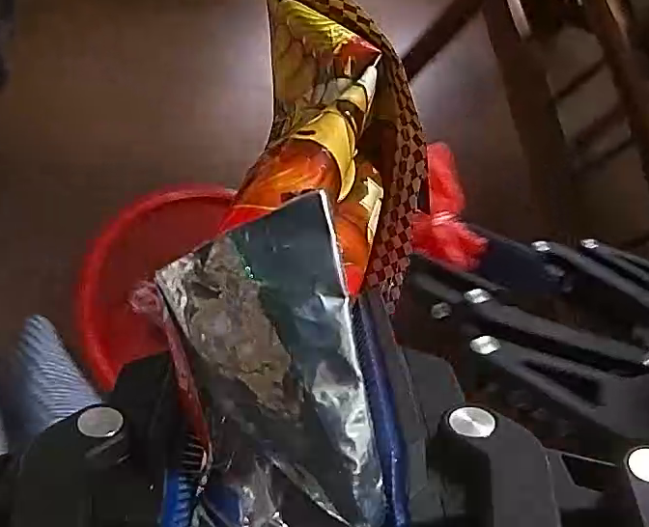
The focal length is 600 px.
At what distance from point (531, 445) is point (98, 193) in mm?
634

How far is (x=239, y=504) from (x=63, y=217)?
602 millimetres

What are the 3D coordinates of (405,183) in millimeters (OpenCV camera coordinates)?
(18, -18, 133)

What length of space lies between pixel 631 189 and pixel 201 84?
532 millimetres

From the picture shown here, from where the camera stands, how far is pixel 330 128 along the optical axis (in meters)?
0.113

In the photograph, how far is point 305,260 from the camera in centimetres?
8.8

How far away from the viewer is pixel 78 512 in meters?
0.062

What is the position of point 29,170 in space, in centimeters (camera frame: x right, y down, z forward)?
(-33.1, -9.6, 60.5)

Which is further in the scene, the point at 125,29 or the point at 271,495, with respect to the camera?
the point at 125,29

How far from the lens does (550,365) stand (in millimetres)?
166

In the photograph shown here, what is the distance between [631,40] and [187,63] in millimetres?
542

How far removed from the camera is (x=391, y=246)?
0.132 meters

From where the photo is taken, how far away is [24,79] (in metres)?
0.627

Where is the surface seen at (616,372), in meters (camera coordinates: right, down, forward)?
(0.090, 0.037, 0.168)

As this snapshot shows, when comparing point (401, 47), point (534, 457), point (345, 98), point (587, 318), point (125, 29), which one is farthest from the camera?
point (401, 47)

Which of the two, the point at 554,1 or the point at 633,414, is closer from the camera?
the point at 633,414

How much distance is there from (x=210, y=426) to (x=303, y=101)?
70 mm

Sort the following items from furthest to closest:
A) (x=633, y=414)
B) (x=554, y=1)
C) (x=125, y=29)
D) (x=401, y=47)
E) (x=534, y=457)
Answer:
(x=401, y=47)
(x=125, y=29)
(x=554, y=1)
(x=633, y=414)
(x=534, y=457)

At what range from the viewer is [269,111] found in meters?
0.766

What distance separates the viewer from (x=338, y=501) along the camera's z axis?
0.078 m

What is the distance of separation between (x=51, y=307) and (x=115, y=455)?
56.6 centimetres

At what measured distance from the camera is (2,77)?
60.0cm

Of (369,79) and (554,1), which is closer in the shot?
(369,79)
